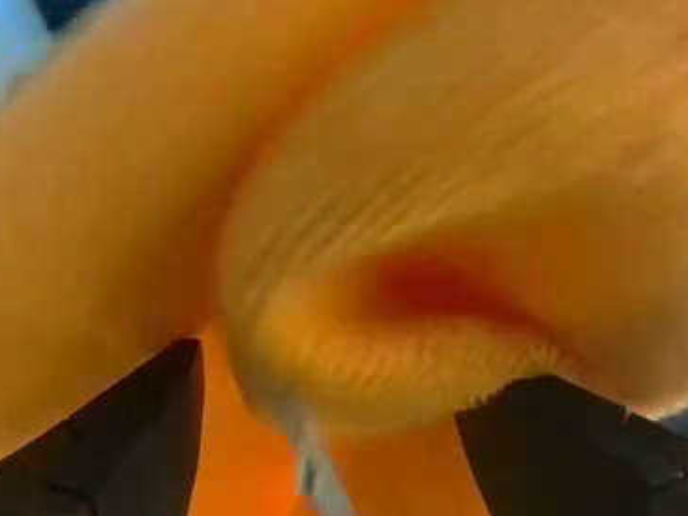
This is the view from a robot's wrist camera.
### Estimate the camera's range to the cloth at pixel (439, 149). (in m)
0.079 m

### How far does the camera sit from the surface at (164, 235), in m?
0.090 m

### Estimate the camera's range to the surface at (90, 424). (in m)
0.068 m

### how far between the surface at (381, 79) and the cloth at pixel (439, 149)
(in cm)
1.2 cm

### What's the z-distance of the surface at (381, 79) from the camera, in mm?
82 mm

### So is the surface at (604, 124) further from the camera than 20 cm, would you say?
nope

